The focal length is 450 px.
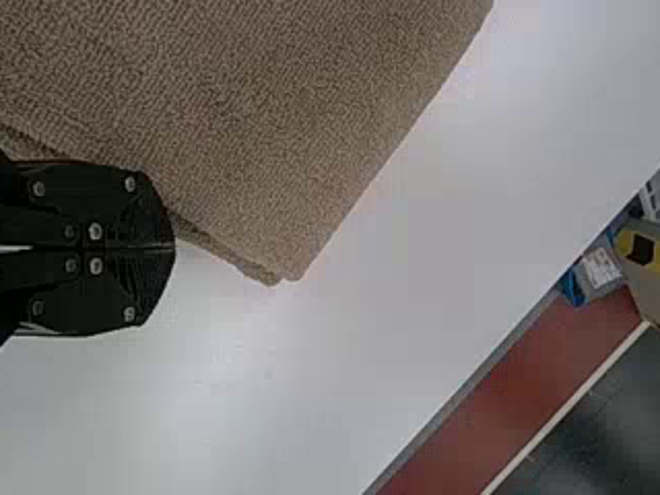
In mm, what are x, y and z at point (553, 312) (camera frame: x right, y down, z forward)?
(1042, 303, 2094)

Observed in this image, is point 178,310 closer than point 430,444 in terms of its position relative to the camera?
Yes

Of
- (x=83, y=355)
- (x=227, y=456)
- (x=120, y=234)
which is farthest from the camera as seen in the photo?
(x=227, y=456)

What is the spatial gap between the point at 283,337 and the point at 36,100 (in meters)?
0.195

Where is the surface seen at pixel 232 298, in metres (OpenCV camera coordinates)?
(-0.059, 0.030, 0.268)

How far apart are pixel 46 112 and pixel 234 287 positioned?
135 millimetres

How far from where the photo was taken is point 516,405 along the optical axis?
2322 mm

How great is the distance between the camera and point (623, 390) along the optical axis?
2.867m

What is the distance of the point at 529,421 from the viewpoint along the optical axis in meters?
2.475

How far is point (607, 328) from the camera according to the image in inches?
94.95

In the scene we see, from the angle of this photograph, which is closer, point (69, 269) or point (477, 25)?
point (69, 269)

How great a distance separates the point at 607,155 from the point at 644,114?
4.5cm

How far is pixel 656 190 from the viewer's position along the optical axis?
1.827 meters

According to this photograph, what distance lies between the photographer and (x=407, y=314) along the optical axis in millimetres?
346

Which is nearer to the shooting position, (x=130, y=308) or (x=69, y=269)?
(x=69, y=269)

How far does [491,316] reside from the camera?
0.397 m

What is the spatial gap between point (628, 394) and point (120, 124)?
11.687 feet

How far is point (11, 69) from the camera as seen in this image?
15.5 centimetres

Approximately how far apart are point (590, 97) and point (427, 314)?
20.3cm

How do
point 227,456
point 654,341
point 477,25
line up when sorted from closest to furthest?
point 477,25 < point 227,456 < point 654,341

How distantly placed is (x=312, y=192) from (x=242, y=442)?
210mm

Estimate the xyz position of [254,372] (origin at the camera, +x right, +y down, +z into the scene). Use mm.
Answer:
(-51, 84, 302)

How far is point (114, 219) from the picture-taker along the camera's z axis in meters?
0.157
